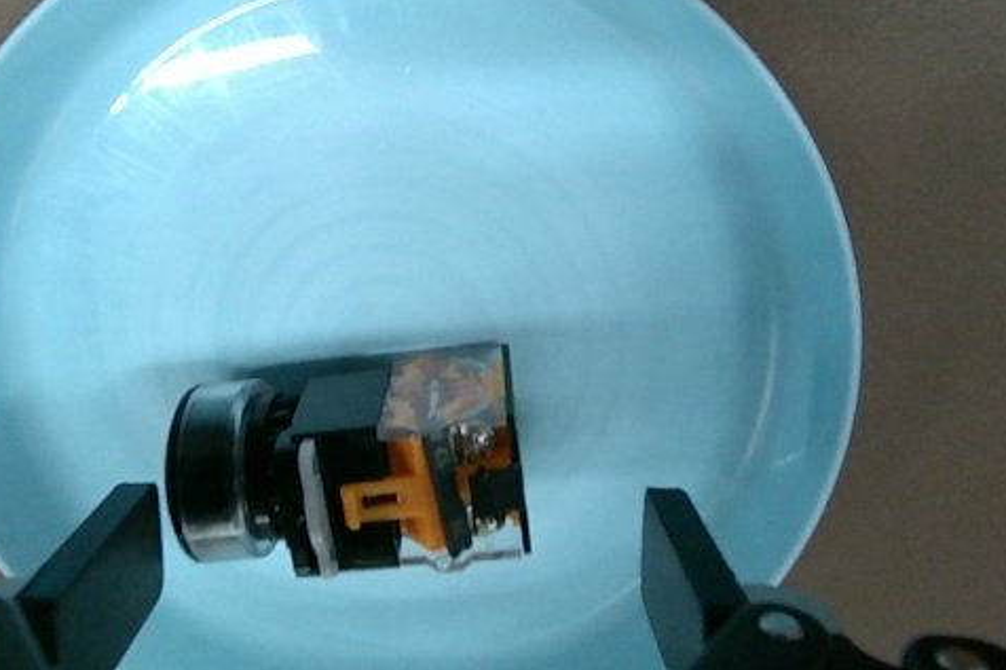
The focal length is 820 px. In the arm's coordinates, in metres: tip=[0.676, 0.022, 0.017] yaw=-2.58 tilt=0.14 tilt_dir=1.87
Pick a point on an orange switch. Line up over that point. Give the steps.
Orange switch: pixel (351, 468)
Going straight down, the gripper lands at: (410, 476)
Offset right in the image ≈ -0.006 m
Offset up in the image ≈ 0.024 m
Image right, in the arm's axes = (cos(yaw), sin(yaw)) = (cos(-2.58), sin(-2.58)) = (-0.846, -0.533)
Image up, in the arm's axes = (-sin(yaw), cos(yaw)) = (0.533, -0.846)
Move = offset right × image right + offset up × image up = -0.006 × (-0.846, -0.533) + 0.024 × (0.533, -0.846) = (0.018, -0.017) m
Goal = tip + move = (0.676, 0.022) + (0.018, -0.017) = (0.694, 0.005) m
Distance to move = √(0.018² + (-0.017)²) = 0.025 m
Lined up to begin with (within 0.02 m)? 0.025 ≥ 0.02, so no
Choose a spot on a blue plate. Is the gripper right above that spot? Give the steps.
Blue plate: pixel (381, 47)
Going straight down, the gripper lands at: (410, 476)
Offset right in the image ≈ -0.002 m
Offset up in the image ≈ 0.095 m
Image right, in the arm's axes = (cos(yaw), sin(yaw)) = (cos(-2.58), sin(-2.58)) = (-0.846, -0.533)
Image up, in the arm's axes = (-sin(yaw), cos(yaw)) = (0.533, -0.846)
Move = offset right × image right + offset up × image up = -0.002 × (-0.846, -0.533) + 0.095 × (0.533, -0.846) = (0.052, -0.079) m
Goal = tip + move = (0.676, 0.022) + (0.052, -0.079) = (0.728, -0.057) m
Distance to move = √(0.052² + (-0.079)²) = 0.095 m
Lined up (within 0.02 m)? 0.095 ≥ 0.02, so no
